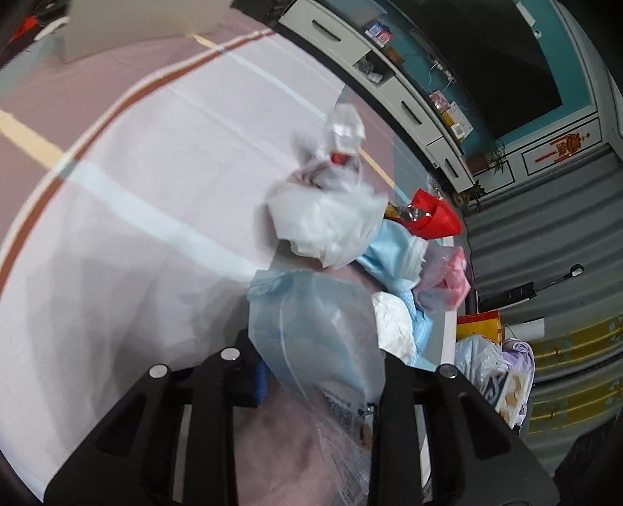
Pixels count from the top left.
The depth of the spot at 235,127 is 166 millimetres.
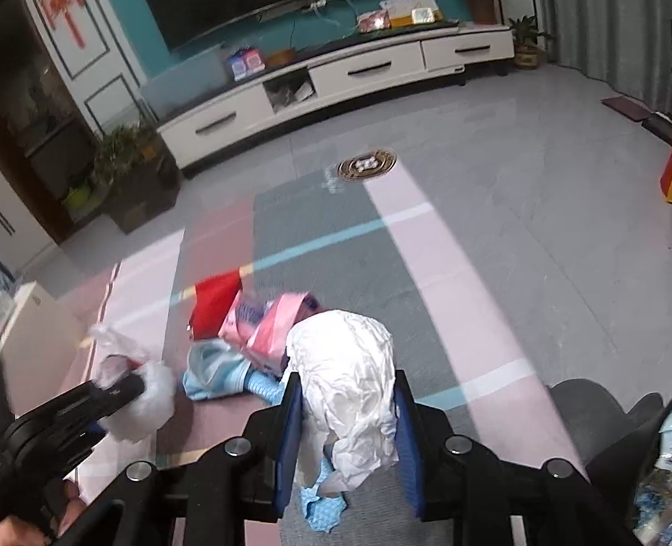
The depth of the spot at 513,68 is 1723 millimetres.
